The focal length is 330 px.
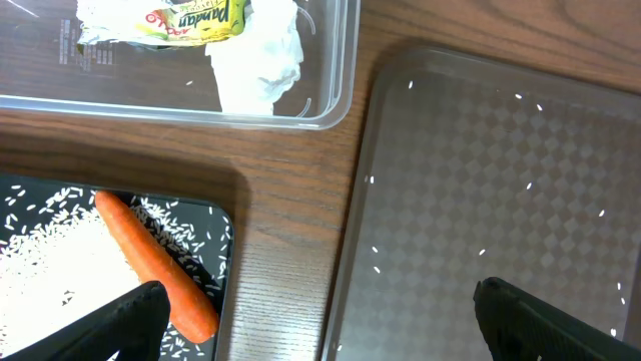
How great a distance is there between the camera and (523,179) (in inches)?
11.55

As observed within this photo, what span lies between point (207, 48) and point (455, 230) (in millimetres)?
255

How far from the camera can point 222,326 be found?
0.275m

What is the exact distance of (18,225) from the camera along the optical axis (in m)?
0.254

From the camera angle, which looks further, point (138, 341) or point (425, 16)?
point (425, 16)

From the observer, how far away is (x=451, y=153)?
0.939 feet

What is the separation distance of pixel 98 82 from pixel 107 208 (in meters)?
0.102

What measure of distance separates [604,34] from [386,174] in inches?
9.70

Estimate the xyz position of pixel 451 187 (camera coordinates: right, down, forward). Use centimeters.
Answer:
(11.3, 0.5, 28.7)

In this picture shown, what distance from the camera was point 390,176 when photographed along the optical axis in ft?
0.924

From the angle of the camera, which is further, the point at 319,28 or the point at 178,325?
the point at 319,28

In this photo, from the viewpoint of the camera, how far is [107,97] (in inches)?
10.21

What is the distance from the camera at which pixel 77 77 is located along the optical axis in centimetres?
25.7

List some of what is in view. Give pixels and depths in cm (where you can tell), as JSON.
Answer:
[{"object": "carrot", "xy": [155, 266], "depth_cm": 24.4}, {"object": "foil wrapper", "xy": [190, 18], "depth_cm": 23.6}, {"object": "clear tub", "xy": [331, 90]}]

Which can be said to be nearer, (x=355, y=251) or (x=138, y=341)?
(x=138, y=341)

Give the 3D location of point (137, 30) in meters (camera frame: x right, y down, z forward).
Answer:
(-0.128, -0.104, 0.223)

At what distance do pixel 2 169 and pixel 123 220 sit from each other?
10.9 centimetres

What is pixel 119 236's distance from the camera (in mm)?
244
